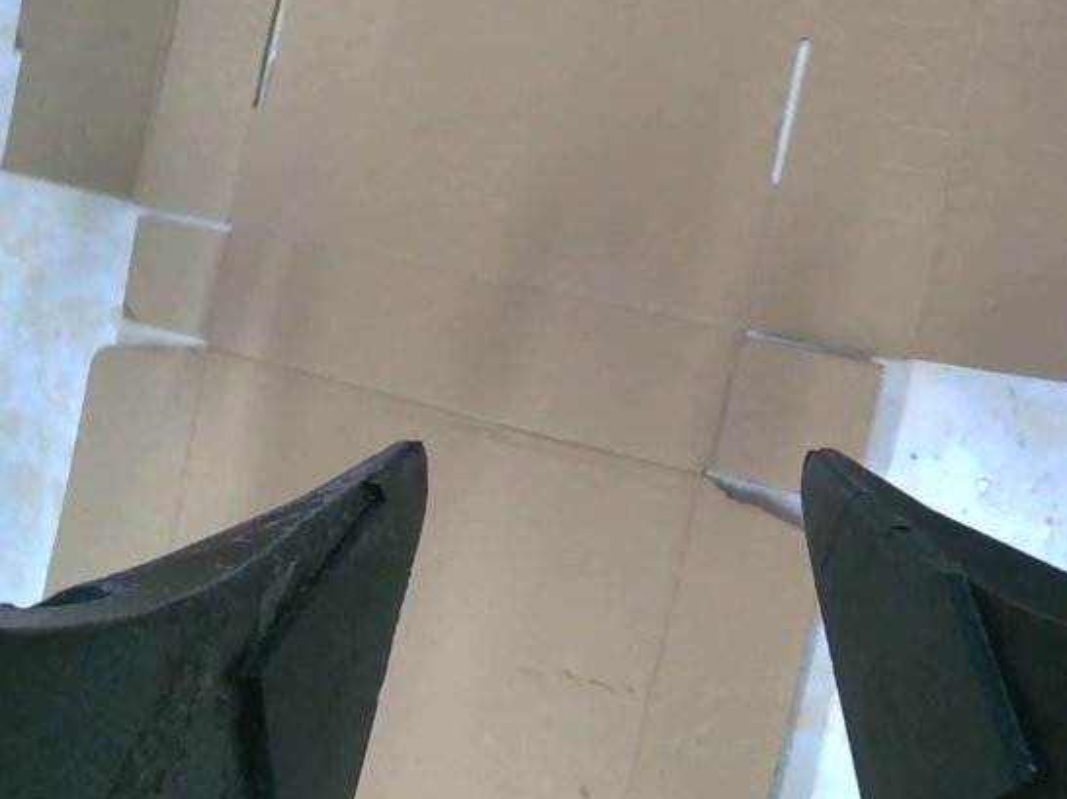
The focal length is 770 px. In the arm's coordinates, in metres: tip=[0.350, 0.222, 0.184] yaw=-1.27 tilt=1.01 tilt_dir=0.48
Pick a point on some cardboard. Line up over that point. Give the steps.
Cardboard: pixel (522, 153)
Going straight down, the gripper lands at: (721, 466)
Error right in the image ≈ -0.085 m
Error up in the image ≈ 0.136 m
Image right, in the arm's axes = (cos(yaw), sin(yaw)) = (cos(-1.27), sin(-1.27)) = (0.296, -0.955)
Image up, in the arm's axes = (-sin(yaw), cos(yaw)) = (0.955, 0.296)
Move = error right · image right + error up · image up = -0.085 · (0.296, -0.955) + 0.136 · (0.955, 0.296) = (0.105, 0.121) m
New position = tip + move = (0.350, 0.222) + (0.105, 0.121) = (0.455, 0.343) m
Length of the move = √(0.105² + 0.121²) = 0.160 m
Lined up before moving (within 0.02 m)? 0.160 ≥ 0.02, so no
